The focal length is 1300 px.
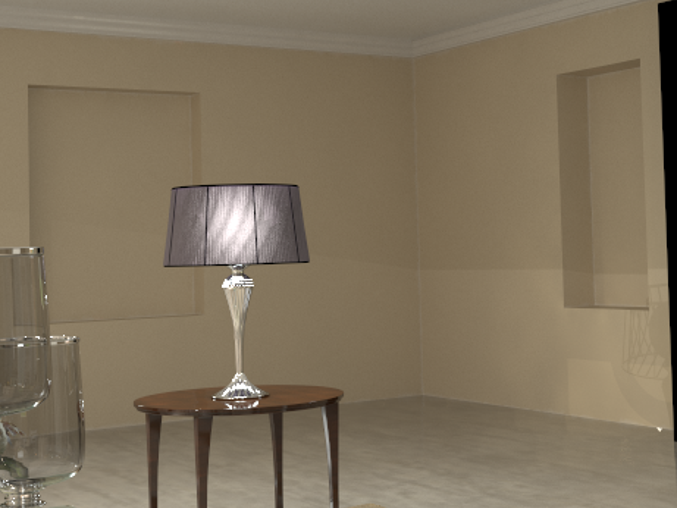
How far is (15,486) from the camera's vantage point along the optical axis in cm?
253

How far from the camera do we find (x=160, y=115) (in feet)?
25.9

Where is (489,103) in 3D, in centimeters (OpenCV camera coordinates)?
(93, -92, 792)

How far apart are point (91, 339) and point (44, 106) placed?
1359 mm

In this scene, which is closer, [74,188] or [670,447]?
[670,447]

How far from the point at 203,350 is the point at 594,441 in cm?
258

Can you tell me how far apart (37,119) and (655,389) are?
3.76 metres

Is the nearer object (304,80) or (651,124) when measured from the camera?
(651,124)

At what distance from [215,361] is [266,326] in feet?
1.29

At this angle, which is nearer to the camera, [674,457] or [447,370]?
[674,457]

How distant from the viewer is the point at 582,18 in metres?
7.14

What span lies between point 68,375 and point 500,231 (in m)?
5.51

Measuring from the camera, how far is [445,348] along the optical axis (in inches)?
331

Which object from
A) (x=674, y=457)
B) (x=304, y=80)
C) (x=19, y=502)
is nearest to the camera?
(x=19, y=502)

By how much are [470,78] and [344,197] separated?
3.66 ft

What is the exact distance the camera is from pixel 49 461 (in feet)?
8.32

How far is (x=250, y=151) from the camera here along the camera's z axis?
26.4 feet

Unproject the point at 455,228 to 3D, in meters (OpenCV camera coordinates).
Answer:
(0.75, -0.16, 8.27)

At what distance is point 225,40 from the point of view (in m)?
7.93

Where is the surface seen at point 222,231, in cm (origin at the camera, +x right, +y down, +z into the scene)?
(-36, -7, 409)

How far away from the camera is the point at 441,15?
772cm

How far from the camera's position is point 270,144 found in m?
8.11

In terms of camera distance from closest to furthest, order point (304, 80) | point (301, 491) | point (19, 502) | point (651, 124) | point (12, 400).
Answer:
point (12, 400) < point (19, 502) < point (301, 491) < point (651, 124) < point (304, 80)
